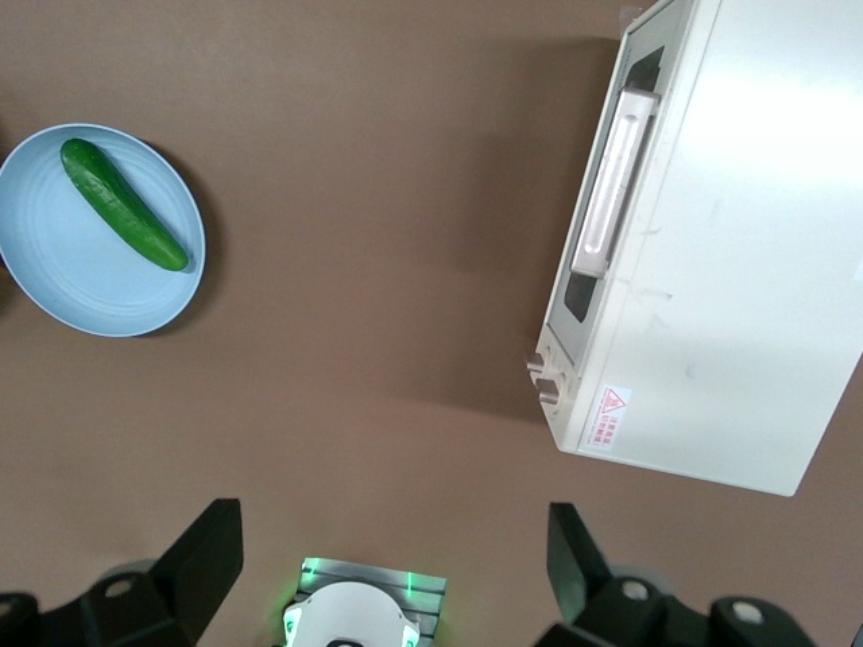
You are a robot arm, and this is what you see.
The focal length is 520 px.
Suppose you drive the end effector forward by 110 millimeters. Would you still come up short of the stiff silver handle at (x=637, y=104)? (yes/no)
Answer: yes
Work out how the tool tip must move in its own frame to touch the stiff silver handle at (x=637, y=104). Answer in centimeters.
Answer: 14.8 centimeters right, 17.9 centimeters up, 23.1 centimeters forward
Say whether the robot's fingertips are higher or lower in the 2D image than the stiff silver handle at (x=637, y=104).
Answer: lower
